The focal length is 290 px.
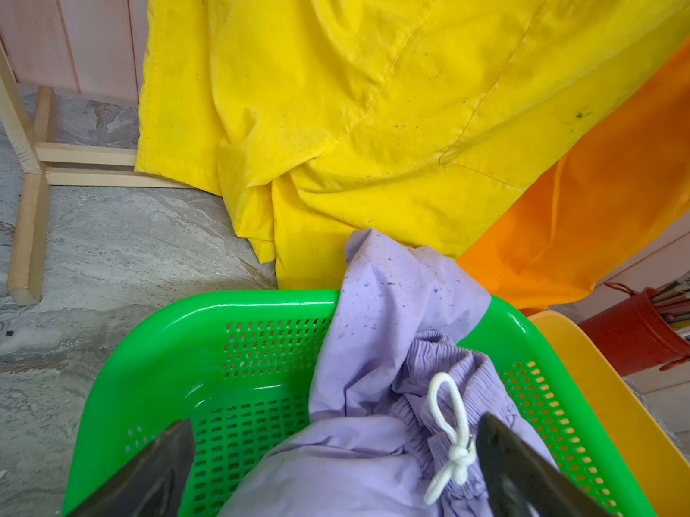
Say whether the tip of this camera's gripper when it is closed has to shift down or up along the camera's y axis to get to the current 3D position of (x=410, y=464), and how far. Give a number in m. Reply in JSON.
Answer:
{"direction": "down", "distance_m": 0.066}

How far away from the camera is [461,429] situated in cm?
16.7

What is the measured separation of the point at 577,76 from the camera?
20.5 centimetres

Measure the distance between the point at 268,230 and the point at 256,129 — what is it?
9.8cm

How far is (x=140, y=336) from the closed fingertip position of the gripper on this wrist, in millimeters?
129

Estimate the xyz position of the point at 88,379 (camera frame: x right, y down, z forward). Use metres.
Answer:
(-0.196, 0.087, 0.212)

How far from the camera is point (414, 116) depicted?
0.824 ft

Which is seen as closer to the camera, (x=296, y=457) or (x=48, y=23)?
(x=296, y=457)

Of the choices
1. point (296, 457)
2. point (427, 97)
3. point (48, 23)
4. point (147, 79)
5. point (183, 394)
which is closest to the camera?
point (296, 457)

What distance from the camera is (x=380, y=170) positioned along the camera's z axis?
274 millimetres

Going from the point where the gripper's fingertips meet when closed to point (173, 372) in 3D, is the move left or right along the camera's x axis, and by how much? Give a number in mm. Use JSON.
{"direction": "left", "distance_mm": 110}

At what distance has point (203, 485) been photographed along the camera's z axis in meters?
0.198

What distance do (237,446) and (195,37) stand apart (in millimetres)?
356

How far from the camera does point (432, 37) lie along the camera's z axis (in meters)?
0.244

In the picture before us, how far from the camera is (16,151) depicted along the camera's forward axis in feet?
0.805

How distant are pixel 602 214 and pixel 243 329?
0.417m

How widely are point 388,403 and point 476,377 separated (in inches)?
2.78

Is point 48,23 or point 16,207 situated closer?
point 16,207

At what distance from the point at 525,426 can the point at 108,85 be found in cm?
61.5

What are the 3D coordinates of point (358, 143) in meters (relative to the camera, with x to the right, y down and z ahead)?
(0.012, -0.100, 0.274)

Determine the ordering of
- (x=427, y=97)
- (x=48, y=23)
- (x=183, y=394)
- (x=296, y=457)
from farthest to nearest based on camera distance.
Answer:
(x=48, y=23) → (x=427, y=97) → (x=183, y=394) → (x=296, y=457)

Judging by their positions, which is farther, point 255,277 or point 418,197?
point 255,277

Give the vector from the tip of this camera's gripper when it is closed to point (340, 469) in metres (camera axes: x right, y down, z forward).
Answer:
(0.001, 0.062, 0.070)

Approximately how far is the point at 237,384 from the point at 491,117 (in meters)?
0.284

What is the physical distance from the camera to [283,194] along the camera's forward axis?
307mm

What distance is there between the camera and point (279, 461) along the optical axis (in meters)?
0.176

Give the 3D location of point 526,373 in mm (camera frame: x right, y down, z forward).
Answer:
(182, 109, 296)
